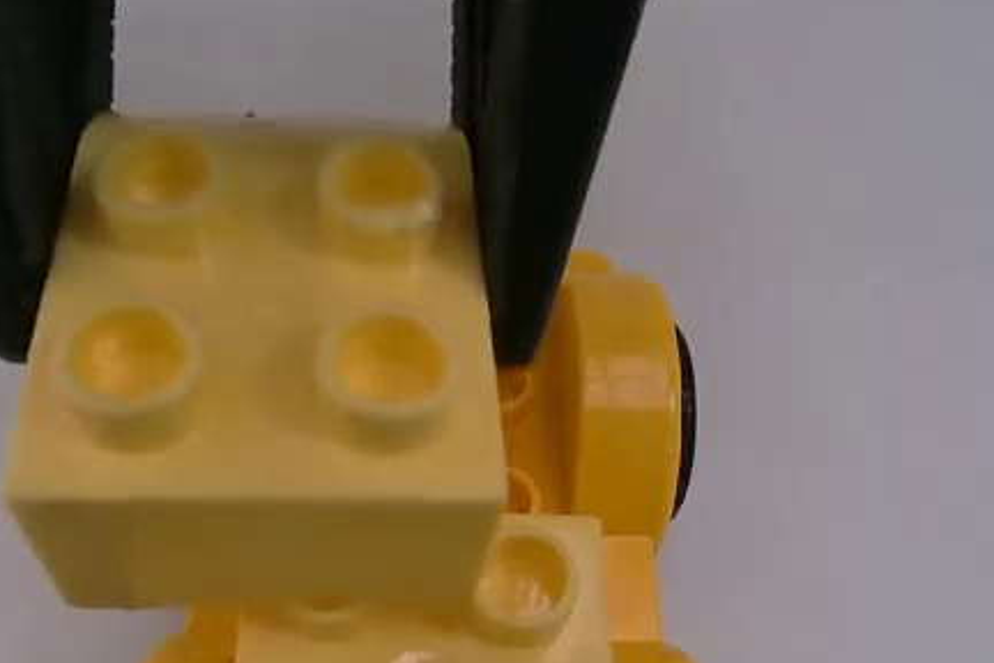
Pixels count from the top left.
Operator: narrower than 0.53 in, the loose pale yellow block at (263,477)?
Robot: No
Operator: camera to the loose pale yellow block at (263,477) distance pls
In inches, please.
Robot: 2.3 in
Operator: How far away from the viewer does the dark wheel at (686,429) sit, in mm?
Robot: 103 mm
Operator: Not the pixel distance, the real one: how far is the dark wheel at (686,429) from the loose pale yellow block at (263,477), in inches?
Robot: 2.4 in
